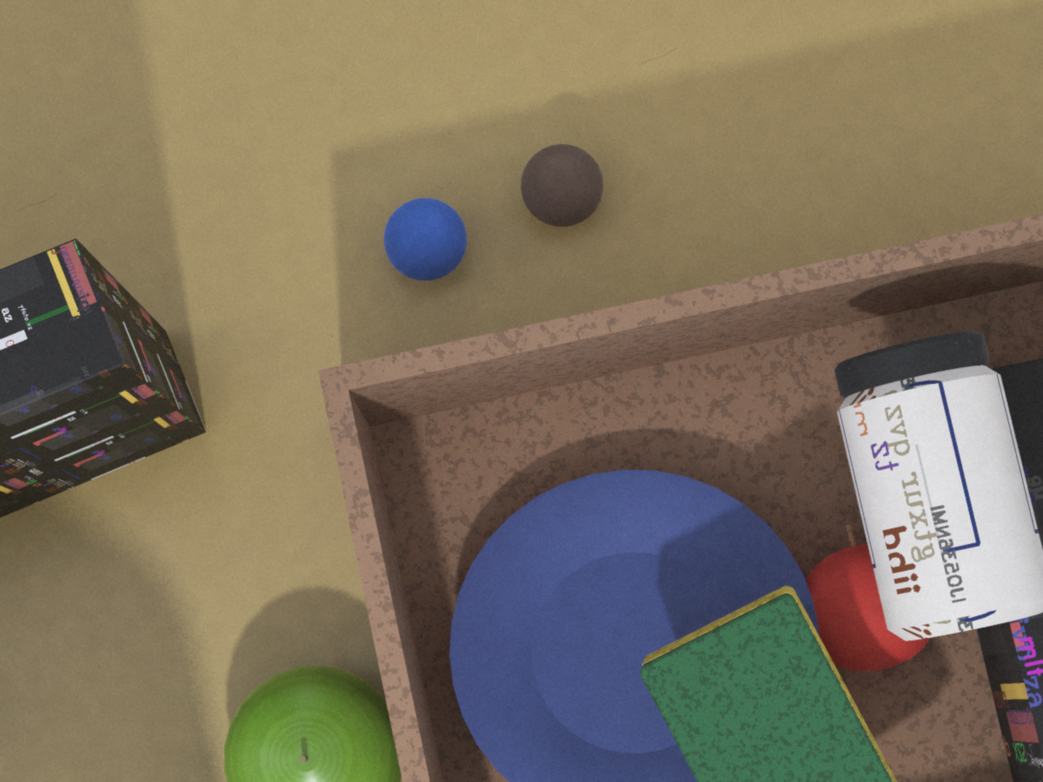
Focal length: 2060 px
Q1. How far are the ball located at x=425, y=239 and the plate located at x=598, y=618 from each other?
A1. I'd say 19.4 cm.

Q2. Distance between the jar located at x=940, y=487 and the surface at x=544, y=572 please
A2. Close to 19.7 cm.

Q3. between the surface at x=536, y=424 and the jar located at x=940, y=487 which is further from camera
A3. The surface at x=536, y=424 is farther.

